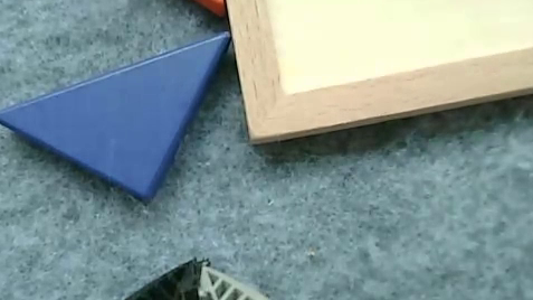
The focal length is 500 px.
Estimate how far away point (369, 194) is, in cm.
13.1
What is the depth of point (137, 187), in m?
0.127
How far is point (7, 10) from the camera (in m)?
0.143
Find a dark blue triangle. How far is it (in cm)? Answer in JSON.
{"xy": [119, 123], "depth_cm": 12.8}
